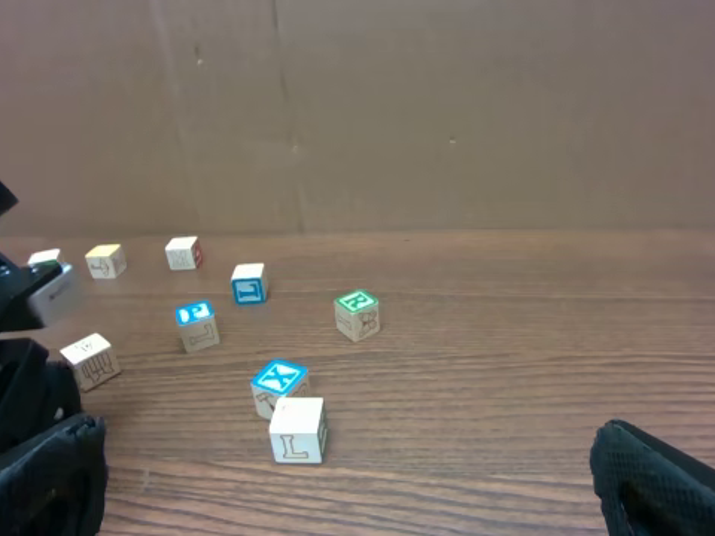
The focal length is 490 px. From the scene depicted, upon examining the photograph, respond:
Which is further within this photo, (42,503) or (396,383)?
(396,383)

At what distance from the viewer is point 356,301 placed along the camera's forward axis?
41.9 cm

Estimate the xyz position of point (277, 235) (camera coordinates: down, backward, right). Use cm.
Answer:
(-4.2, -64.3, -10.5)

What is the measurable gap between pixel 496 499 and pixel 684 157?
47.5cm

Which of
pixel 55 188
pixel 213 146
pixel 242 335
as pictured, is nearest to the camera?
pixel 242 335

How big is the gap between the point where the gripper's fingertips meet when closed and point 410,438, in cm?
24.0

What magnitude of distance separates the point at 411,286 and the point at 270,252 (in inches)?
7.68

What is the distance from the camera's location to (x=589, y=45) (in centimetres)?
50.6

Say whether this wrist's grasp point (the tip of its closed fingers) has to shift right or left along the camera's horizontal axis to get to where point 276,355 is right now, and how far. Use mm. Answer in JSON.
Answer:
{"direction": "left", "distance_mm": 69}

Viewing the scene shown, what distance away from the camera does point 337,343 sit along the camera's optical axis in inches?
16.56

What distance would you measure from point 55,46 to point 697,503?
73.1 centimetres

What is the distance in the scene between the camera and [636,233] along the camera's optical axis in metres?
0.573

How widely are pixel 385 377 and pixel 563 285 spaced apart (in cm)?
22.0

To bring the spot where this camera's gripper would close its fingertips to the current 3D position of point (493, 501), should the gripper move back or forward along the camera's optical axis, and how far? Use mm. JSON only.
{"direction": "forward", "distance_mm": 180}

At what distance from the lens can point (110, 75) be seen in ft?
1.937

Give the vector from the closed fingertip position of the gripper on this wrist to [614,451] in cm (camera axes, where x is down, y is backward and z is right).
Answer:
(0.0, 0.6, 4.7)

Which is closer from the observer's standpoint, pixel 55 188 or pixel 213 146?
pixel 213 146

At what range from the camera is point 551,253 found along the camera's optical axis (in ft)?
1.764

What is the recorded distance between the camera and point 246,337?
438mm

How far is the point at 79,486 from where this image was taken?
0.083 metres

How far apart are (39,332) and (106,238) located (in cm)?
23.9

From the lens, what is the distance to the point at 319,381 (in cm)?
37.6

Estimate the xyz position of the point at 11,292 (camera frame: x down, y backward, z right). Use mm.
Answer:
(14, -268, -192)

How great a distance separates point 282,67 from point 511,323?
1.255 feet

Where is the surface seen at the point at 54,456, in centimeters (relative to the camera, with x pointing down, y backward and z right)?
(3.0, -7.7, -4.8)

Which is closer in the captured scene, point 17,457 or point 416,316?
point 17,457

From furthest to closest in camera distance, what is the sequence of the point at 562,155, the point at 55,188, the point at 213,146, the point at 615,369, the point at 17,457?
the point at 55,188 → the point at 213,146 → the point at 562,155 → the point at 615,369 → the point at 17,457
